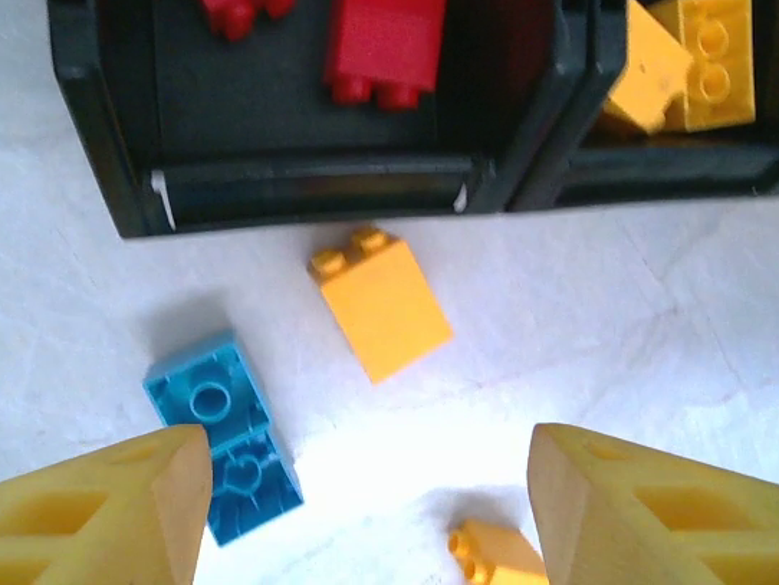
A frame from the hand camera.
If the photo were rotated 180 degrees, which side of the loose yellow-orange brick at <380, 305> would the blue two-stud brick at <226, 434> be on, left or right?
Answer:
Right
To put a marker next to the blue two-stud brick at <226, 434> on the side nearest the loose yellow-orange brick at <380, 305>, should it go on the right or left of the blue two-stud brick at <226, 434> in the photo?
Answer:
Right
